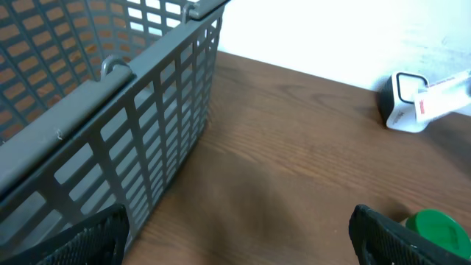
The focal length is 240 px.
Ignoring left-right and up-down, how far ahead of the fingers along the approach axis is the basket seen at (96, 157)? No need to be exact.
Approximately 6 centimeters
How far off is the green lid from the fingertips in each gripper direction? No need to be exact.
Right 25 centimeters, down 17 centimeters and forward 15 centimeters
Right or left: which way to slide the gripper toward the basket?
Left
